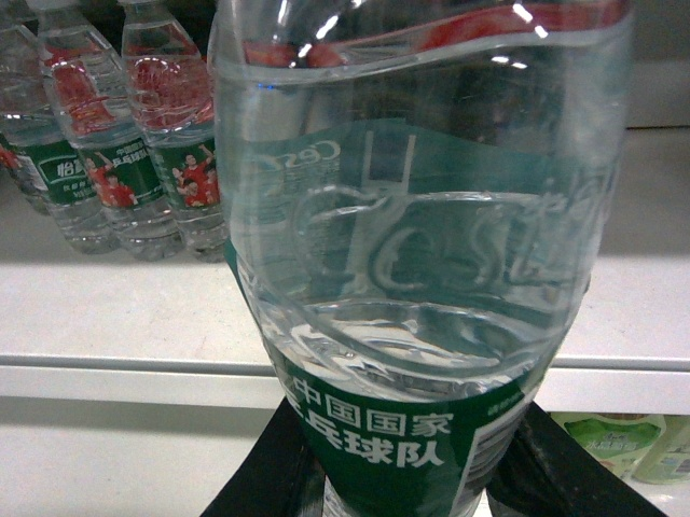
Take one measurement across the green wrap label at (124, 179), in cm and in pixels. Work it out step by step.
True span: about 4.8 cm
Endpoints: (111, 147), (135, 206)
Span in the image = sqrt((135 - 111)^2 + (206 - 147)^2) = 64 px
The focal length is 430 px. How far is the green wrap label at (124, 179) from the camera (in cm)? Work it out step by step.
Distance from the camera = focal length * true span / span in the image = 430 * 4.8 / 64 = 32.2 cm
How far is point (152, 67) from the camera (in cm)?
28.2
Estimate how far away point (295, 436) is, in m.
0.070
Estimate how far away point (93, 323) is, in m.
0.331
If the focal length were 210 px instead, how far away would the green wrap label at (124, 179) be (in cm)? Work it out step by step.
Distance from the camera = focal length * true span / span in the image = 210 * 4.8 / 64 = 15.8 cm
